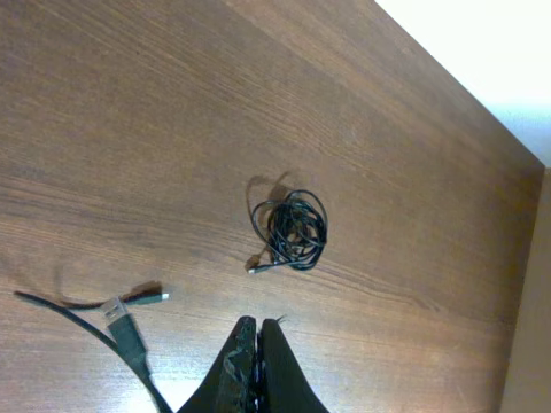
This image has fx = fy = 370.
Question: which is nearer, the surface at x=255, y=248 or the surface at x=363, y=80
Answer: The surface at x=255, y=248

Question: Where along the depth axis is the surface at x=468, y=161, counting from the camera?
Answer: 74.4 centimeters

Question: Find the distance between the surface at x=468, y=161 and the surface at x=222, y=247.
Answer: 56.3 centimeters

Question: dist the surface at x=255, y=248 to the surface at x=395, y=360?
Answer: 36.1 centimeters

Question: What's the distance to the surface at x=287, y=114 from the camera position?
Answer: 46.9 centimeters

Question: Depth reading at the surface at x=163, y=79?
Answer: 37.3 centimeters

